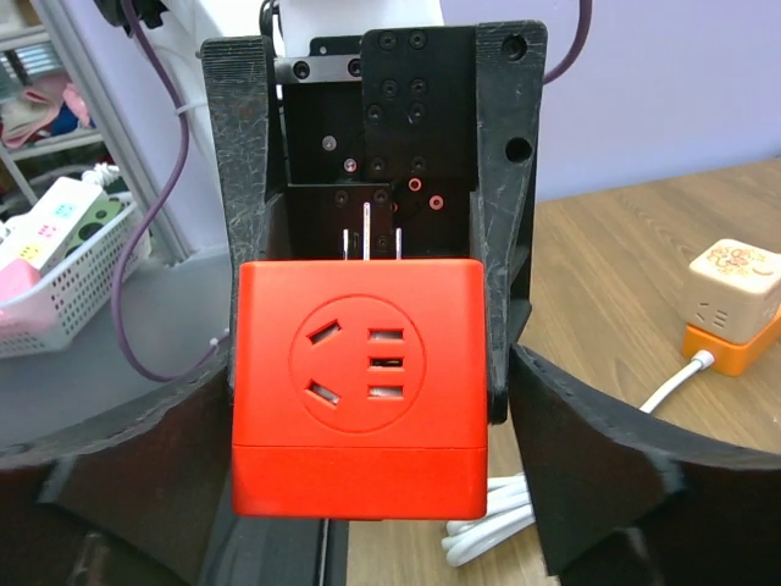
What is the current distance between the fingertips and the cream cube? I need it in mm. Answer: 337 mm
